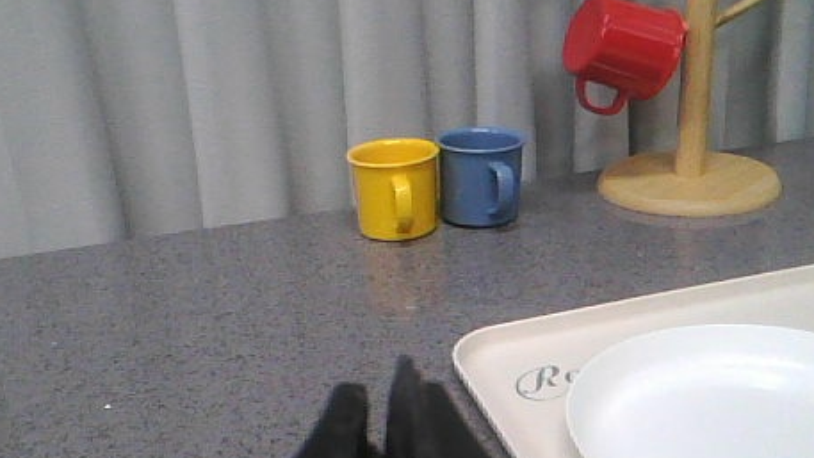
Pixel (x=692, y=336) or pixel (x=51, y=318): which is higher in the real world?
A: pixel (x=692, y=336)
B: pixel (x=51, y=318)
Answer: A
